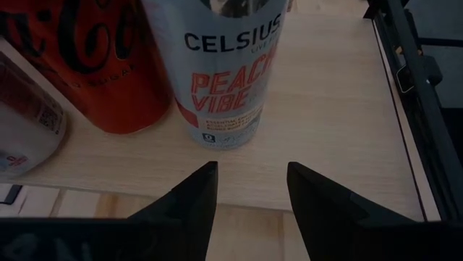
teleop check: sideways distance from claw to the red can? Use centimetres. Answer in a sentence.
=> With respect to the gripper tips, the lateral displacement of the red can is 7.4 cm to the left.
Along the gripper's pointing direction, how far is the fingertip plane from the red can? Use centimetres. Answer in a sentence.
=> The axial distance from the jaws to the red can is 0.8 cm.
